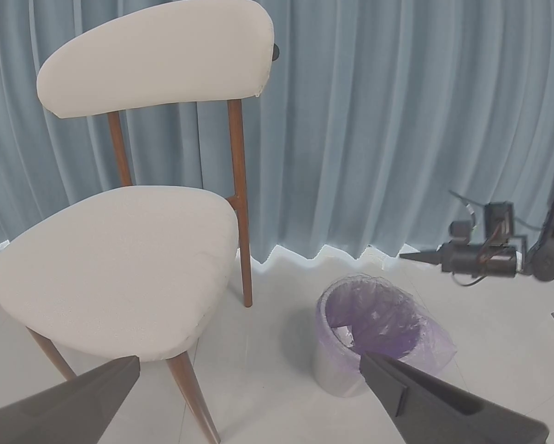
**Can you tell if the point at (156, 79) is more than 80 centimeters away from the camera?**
No

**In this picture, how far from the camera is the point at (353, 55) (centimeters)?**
63.6 centimeters

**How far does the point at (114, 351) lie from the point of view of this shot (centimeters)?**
16.9 centimeters

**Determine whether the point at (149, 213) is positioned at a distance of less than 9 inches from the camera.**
No

